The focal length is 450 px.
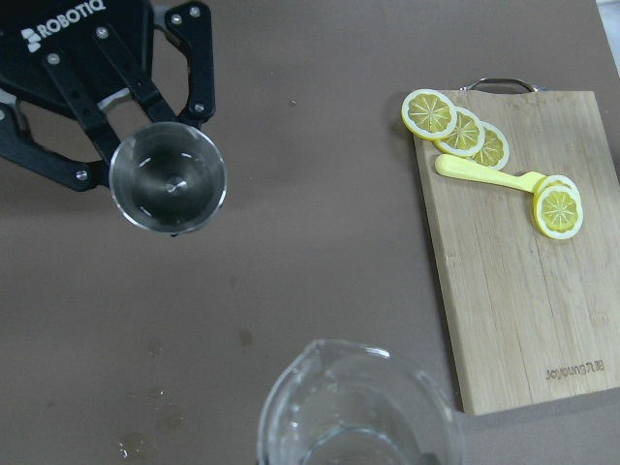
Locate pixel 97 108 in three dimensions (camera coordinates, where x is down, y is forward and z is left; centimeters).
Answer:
(-5.9, 21.3, 10.2)

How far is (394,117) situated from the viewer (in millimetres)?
481

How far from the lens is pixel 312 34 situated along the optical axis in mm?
482

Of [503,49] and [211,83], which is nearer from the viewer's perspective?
[211,83]

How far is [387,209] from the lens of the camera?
0.454 meters

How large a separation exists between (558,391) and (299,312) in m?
0.262

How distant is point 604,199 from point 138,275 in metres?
0.494

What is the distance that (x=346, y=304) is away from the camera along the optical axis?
420mm

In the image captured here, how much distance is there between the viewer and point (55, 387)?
351 millimetres

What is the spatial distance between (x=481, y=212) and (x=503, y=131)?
100 mm

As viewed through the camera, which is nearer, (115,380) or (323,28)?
(115,380)

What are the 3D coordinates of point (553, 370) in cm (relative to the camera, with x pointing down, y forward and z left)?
(13.6, 43.4, -23.6)

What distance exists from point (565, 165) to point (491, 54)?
0.512 ft

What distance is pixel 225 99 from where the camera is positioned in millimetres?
441

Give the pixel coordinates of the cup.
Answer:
[358,412]

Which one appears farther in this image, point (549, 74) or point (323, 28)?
point (549, 74)

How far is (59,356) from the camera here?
0.356 meters

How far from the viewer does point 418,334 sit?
1.409 ft
